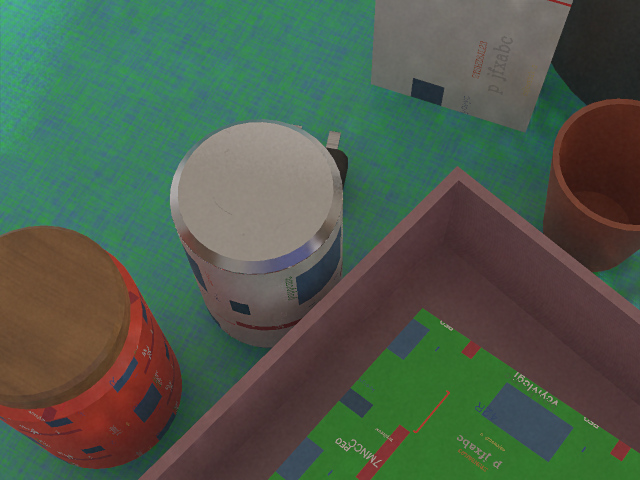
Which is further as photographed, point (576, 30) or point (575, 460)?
point (576, 30)

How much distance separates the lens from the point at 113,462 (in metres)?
0.435

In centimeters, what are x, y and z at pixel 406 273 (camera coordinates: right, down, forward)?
(4.5, 1.7, 47.4)

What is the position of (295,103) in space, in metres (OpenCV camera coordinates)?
(-0.014, -0.080, 0.533)

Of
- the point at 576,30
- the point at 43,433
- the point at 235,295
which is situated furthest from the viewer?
the point at 576,30

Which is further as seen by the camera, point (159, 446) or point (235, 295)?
point (159, 446)

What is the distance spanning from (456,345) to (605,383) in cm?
10.2

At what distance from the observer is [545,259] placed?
1.371ft

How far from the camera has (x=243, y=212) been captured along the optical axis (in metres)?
0.382

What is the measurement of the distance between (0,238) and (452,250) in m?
0.235

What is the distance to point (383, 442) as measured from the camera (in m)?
0.379

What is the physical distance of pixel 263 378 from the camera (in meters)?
0.396

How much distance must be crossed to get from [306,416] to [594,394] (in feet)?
0.473

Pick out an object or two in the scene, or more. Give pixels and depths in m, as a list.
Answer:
- cup (598,183): 0.494 m
- jar (80,351): 0.341 m

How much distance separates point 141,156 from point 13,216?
7.8cm

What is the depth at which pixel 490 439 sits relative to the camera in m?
0.378

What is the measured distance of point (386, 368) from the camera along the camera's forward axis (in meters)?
0.399

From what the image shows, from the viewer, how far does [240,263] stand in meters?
0.374
